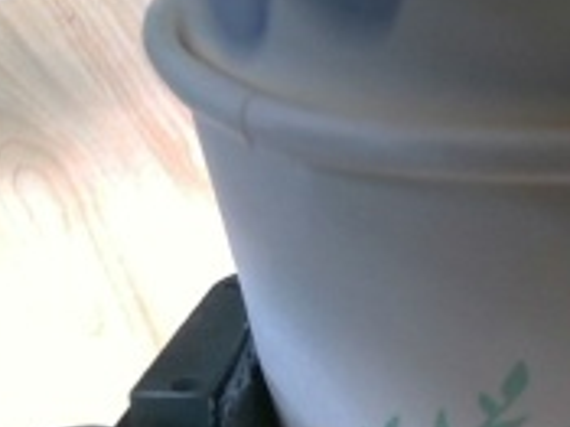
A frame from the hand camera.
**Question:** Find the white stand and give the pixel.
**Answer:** There isn't a white stand in this view.

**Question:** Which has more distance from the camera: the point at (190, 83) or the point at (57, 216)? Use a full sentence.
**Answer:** Checking the point at (57, 216) against the point at (190, 83), the farther from the camera turns out to be the point at (57, 216).

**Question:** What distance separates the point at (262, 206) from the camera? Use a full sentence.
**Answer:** The point at (262, 206) lies at roughly 5.6 cm from the camera.

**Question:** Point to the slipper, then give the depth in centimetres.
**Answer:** This image doesn't seem to have a slipper in it.

